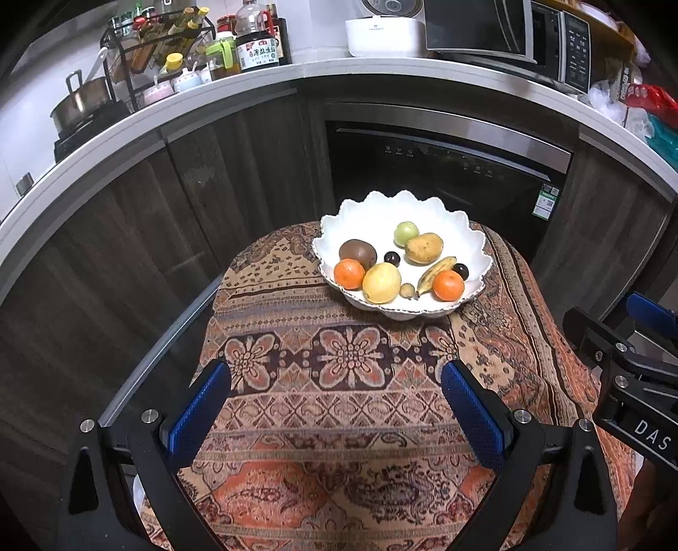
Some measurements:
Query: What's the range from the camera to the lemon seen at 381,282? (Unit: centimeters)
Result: 35.8cm.
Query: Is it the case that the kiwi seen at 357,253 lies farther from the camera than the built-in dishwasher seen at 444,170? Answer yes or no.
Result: No.
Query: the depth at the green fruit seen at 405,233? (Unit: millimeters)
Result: 438mm.
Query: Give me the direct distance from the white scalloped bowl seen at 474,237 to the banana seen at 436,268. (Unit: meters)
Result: 0.098m.
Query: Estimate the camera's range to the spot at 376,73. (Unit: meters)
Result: 0.397m.
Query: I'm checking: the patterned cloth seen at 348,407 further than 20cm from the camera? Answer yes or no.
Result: Yes.
